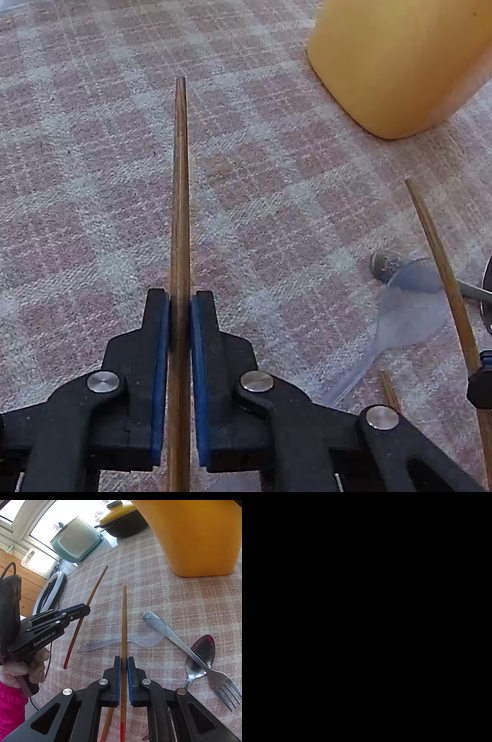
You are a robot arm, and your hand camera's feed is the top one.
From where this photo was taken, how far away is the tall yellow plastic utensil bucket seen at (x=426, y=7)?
15.3 centimetres.

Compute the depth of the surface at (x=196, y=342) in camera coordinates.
9.9 centimetres.

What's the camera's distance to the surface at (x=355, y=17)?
19.0 centimetres.

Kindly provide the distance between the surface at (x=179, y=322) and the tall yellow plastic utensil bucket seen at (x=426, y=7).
17.2 centimetres.

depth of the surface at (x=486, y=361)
14.2 centimetres.

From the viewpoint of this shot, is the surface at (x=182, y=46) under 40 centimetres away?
Yes.

